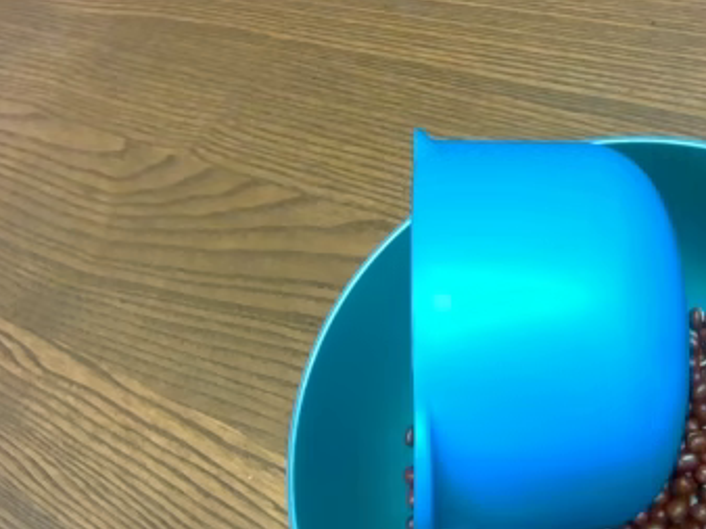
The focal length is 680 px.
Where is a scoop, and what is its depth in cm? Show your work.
Location: (546, 277)
Edge pixels: (412, 355), (686, 355)
Apparent size = 686 − 412 = 274 px
Physical size ≈ 4.5 cm
Depth = focal length × physical size ÷ apparent size = 680 × 4.5 ÷ 274 = 11.2 cm
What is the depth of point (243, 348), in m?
0.32
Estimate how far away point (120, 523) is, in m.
0.30
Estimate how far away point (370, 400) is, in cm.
21.1
